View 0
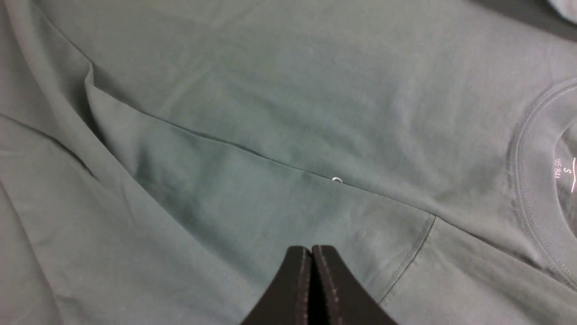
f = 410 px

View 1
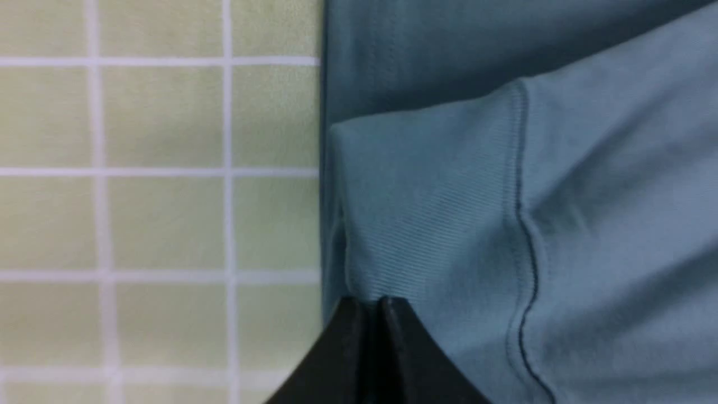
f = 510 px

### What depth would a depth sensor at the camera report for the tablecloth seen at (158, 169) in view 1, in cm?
The tablecloth seen at (158, 169) in view 1 sits about 18.0 cm away.

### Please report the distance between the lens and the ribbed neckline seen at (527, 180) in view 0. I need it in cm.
Roughly 28.7 cm.

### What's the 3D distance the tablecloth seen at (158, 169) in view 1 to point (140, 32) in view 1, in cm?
Estimated: 4.7 cm.

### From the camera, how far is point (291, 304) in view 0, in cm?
Close to 8.3 cm.

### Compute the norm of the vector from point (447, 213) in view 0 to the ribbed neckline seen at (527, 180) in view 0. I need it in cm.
Somewhere around 6.3 cm.

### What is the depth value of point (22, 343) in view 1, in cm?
Looks like 18.8 cm.

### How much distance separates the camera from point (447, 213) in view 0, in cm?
Maybe 28.0 cm.

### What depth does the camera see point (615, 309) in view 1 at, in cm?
Looks like 17.3 cm.

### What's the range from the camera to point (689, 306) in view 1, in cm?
Somewhere near 17.2 cm.

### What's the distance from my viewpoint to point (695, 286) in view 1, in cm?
Around 17.2 cm.

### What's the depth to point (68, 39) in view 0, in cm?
About 36.4 cm.

